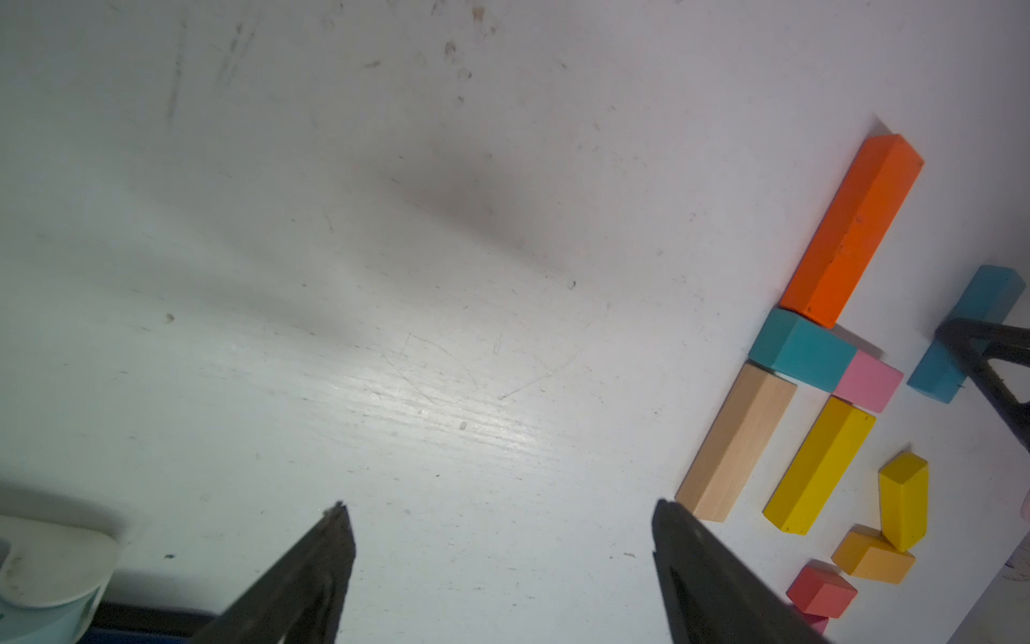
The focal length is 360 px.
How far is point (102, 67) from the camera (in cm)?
9.8
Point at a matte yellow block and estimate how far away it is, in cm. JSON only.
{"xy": [867, 557], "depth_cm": 29.6}
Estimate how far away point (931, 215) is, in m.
0.216
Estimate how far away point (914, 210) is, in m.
0.211
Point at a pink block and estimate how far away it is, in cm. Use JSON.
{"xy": [870, 381], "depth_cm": 22.4}
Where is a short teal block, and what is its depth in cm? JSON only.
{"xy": [799, 350], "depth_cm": 19.4}
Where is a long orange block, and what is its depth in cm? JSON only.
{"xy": [888, 164], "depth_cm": 17.5}
